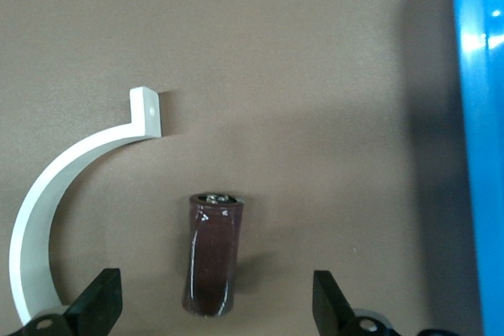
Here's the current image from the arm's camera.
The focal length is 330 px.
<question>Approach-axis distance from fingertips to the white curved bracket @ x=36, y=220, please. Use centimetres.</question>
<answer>That'd be 1.9 cm.</answer>
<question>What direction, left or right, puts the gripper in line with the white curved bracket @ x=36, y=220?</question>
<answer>Left, as far as I can tell.</answer>
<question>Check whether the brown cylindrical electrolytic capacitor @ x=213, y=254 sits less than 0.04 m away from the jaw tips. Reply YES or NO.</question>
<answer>YES</answer>
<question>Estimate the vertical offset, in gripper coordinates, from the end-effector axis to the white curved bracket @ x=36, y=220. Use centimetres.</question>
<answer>You'd move 3.0 cm up.</answer>
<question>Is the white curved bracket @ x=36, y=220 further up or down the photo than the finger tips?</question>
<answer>In the photo, the white curved bracket @ x=36, y=220 appears further up.</answer>
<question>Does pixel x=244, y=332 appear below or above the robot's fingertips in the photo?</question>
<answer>Pixel x=244, y=332 appears below the robot's fingertips in the photo.</answer>
